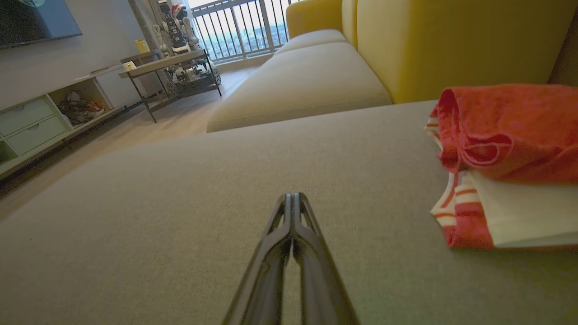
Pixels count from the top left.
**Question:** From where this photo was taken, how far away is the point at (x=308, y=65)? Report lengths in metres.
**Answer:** 0.909 metres

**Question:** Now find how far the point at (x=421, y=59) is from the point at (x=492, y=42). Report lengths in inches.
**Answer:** 4.6 inches

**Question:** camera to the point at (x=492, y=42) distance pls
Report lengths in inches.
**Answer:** 15.3 inches

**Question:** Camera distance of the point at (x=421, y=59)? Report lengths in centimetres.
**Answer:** 45.1 centimetres

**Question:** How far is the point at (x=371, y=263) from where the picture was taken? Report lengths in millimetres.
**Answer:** 160 millimetres

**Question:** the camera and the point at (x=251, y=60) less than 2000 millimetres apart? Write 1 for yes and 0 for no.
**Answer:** 0

